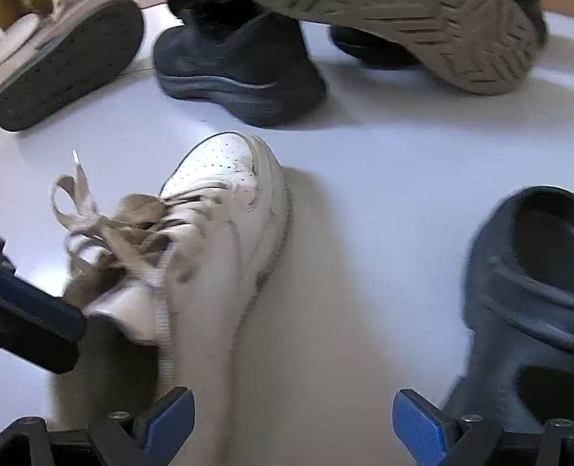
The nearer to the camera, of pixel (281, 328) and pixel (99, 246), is pixel (99, 246).
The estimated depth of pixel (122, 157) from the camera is 434 mm.
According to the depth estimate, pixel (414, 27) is 320 mm from the camera.
